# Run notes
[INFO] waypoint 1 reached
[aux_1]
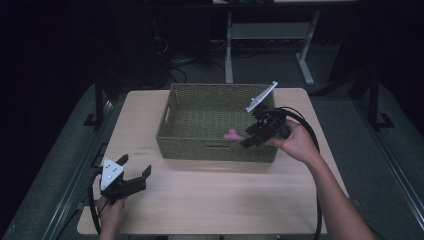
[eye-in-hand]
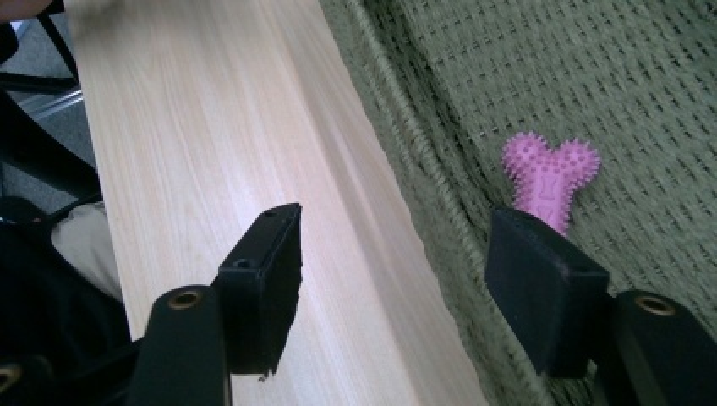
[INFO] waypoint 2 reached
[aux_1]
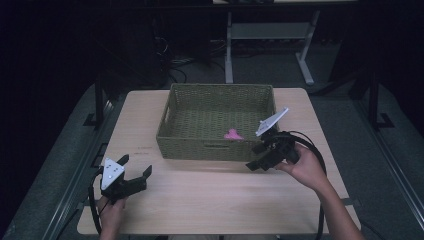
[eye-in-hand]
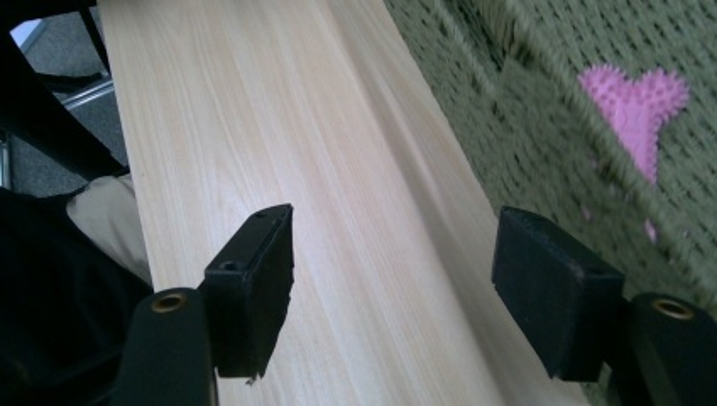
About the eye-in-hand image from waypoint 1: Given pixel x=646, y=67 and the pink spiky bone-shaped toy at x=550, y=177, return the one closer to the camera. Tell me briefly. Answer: The pink spiky bone-shaped toy at x=550, y=177 is closest.
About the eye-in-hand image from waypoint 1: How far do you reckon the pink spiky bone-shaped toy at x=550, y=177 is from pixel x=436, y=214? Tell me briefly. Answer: I get 10.2 cm.
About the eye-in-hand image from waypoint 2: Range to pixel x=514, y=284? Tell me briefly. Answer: Around 9.1 cm.
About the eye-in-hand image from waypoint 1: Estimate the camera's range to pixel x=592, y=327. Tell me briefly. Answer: It's about 7.0 cm away.
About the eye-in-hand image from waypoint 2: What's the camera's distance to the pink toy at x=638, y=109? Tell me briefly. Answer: About 20.1 cm.
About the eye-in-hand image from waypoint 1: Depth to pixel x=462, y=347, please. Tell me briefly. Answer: It's roughly 23.9 cm from the lens.
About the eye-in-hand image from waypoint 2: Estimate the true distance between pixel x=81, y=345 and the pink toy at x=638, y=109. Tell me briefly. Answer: They're about 43.8 cm apart.
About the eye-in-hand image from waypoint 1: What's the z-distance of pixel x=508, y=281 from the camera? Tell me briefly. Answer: Depth: 9.0 cm.
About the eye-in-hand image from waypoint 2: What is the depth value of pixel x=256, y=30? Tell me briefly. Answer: Looks like 30.9 cm.
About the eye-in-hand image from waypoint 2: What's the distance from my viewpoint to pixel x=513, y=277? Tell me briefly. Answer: About 9.1 cm.
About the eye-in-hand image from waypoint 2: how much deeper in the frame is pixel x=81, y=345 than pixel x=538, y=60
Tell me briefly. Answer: My estimate is 18.1 cm.
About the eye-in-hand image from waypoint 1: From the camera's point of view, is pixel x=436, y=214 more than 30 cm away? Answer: no
